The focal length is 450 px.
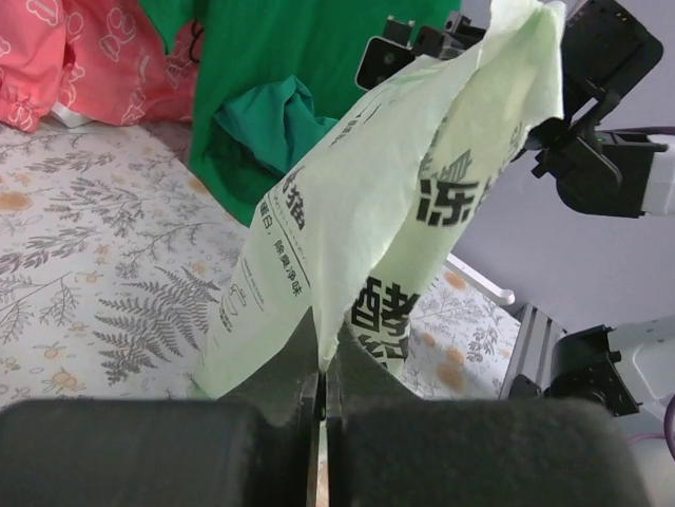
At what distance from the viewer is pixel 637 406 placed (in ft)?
1.377

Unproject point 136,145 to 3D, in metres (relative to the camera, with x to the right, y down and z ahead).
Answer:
(-0.275, -0.148, 0.616)

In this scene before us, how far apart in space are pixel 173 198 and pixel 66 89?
0.611 ft

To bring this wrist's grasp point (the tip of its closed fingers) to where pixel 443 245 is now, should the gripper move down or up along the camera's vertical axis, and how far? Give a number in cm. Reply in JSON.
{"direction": "up", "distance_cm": 2.3}

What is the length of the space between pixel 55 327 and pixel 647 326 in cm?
52.9

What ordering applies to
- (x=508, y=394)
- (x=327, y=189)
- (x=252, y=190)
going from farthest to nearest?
1. (x=252, y=190)
2. (x=508, y=394)
3. (x=327, y=189)

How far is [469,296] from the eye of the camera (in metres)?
0.715

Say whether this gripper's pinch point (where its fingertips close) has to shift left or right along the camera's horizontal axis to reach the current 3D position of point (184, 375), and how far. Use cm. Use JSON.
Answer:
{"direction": "left", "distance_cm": 12.9}

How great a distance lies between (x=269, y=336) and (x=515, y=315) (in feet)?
2.276

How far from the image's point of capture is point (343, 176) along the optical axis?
0.124 m

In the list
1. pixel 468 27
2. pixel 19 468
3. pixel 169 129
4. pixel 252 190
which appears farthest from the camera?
pixel 169 129

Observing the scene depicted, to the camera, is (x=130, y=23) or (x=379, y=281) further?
(x=130, y=23)

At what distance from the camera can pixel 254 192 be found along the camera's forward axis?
626mm

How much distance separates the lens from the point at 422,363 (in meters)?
0.540

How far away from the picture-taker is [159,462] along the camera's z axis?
1.22 inches

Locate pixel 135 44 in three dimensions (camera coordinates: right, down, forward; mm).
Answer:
(-269, -277, 598)

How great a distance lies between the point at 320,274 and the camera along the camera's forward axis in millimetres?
114

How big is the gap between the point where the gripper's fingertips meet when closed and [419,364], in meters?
0.418

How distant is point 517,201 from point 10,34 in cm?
71.5

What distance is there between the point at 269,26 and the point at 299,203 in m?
0.504

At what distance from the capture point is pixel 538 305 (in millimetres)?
785

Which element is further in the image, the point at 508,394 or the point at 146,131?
the point at 146,131

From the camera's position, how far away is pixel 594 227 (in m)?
0.706

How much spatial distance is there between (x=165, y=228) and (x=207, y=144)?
0.162 metres

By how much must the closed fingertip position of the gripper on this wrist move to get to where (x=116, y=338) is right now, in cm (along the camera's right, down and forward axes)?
(-18.7, 5.3, 23.6)

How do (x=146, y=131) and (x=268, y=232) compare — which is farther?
(x=146, y=131)

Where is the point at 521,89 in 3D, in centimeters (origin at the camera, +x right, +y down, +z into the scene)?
(4.5, -4.1, 11.2)
